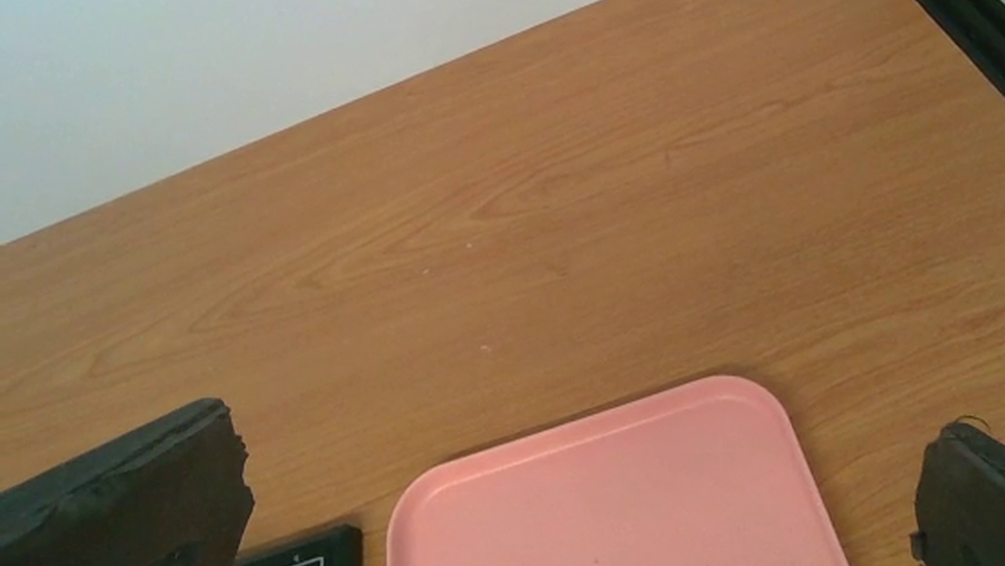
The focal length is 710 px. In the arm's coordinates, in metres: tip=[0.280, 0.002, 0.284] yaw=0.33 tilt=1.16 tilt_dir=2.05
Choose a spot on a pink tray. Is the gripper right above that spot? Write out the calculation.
Pink tray: at (664, 516)
Going straight down, the gripper lands: below the image
Error right in the image ~ -0.051 m
Error up in the image ~ 0.068 m
Image right, in the arm's axes = (cos(yaw), sin(yaw)) = (cos(0.33), sin(0.33)) = (0.946, 0.324)
Image up, in the arm's axes = (-sin(yaw), cos(yaw)) = (-0.324, 0.946)
Move = error right * image right + error up * image up = -0.051 * (0.946, 0.324) + 0.068 * (-0.324, 0.946) = (-0.070, 0.048) m
New position = tip + move = (0.280, 0.002) + (-0.070, 0.048) = (0.210, 0.050) m
Distance to move = sqrt((-0.070)**2 + 0.048**2) = 0.085 m
Lined up (within 0.02 m)? 0.085 >= 0.02, so no
